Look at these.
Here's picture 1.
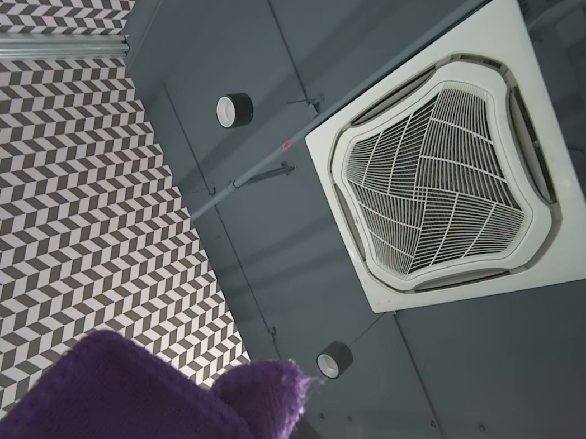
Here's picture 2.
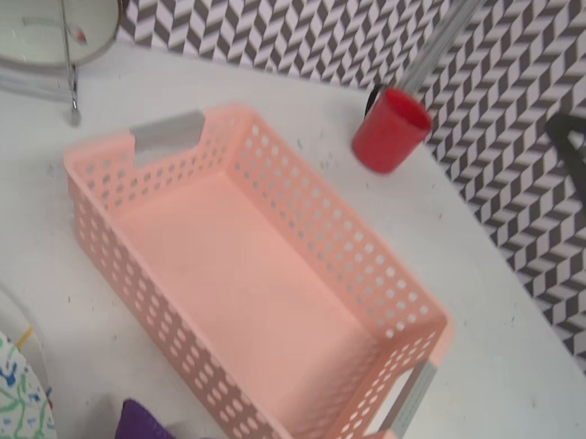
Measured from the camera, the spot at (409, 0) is 72.2 cm away.
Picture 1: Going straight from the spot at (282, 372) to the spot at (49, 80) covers 83.5 cm.
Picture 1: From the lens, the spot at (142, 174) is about 79.2 cm away.
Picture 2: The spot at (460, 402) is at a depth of 43.4 cm.
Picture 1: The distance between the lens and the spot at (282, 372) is 10.6 cm.
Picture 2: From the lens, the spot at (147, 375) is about 26.6 cm away.
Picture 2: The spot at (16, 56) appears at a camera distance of 34.0 cm.
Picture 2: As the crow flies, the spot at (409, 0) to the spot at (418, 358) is 59.6 cm.
